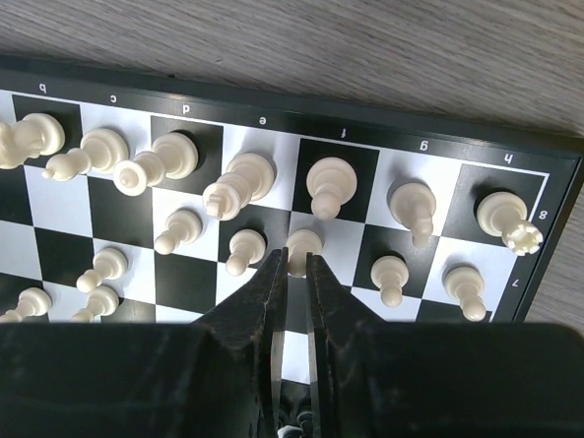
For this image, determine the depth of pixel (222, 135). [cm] Approximately 15.6 centimeters.
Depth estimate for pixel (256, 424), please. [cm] Looks like 7.4 centimeters.
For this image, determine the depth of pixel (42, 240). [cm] Pixel (42, 240) sits about 19.3 centimeters away.
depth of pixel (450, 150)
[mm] It's roughly 143 millimeters from the lens.
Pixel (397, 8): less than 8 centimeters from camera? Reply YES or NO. NO
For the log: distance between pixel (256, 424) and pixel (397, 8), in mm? Estimated: 146 millimeters.
